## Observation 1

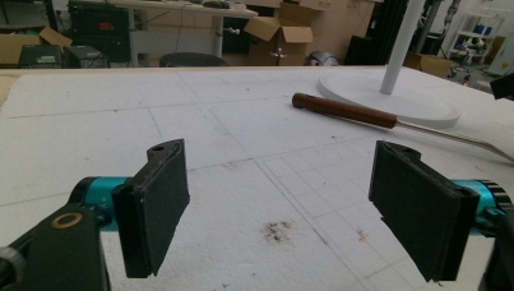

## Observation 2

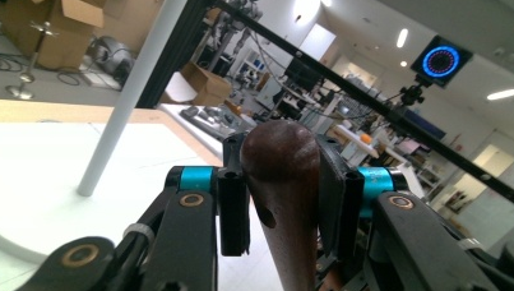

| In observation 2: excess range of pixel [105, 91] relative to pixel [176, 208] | 1.91 meters |
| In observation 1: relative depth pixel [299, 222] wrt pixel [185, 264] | 0.04 meters |
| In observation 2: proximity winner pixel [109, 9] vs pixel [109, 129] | Pixel [109, 129] |
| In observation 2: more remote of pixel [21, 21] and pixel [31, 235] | Pixel [21, 21] |
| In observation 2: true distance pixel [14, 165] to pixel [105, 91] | 1.90 meters |
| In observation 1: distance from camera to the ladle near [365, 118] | 0.33 meters |
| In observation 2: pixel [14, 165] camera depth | 0.31 meters |
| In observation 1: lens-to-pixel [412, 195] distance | 0.08 meters |
